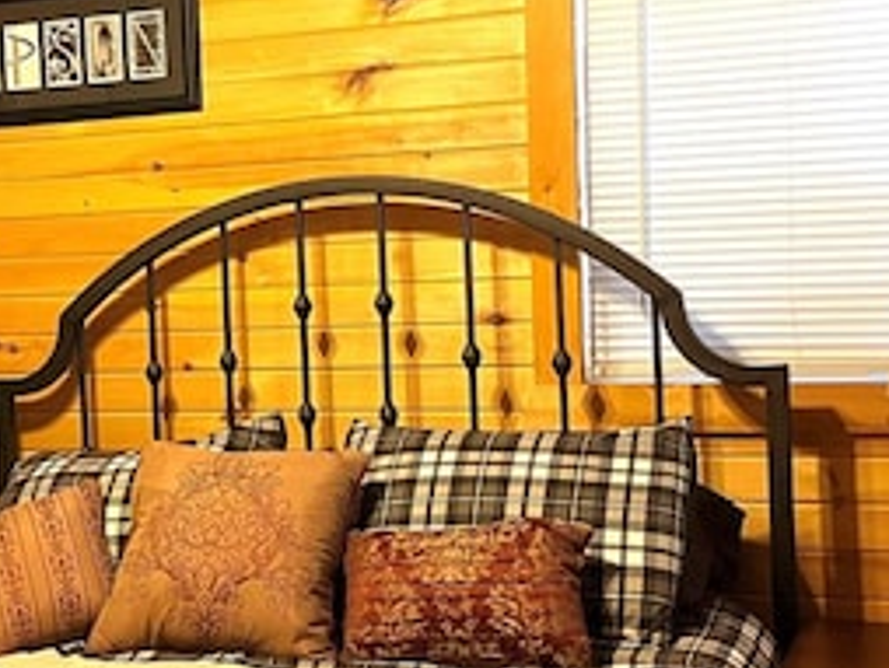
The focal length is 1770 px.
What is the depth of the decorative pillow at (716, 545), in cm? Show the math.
Edges: (705, 485), (692, 622)
True size ≈ 22.6 cm
Size in pixels = √((705 − 692)² + (622 − 485)²) = 138 px
Depth = focal length × true size / size in pixels = 1770 × 22.6 / 138 = 289.9 cm
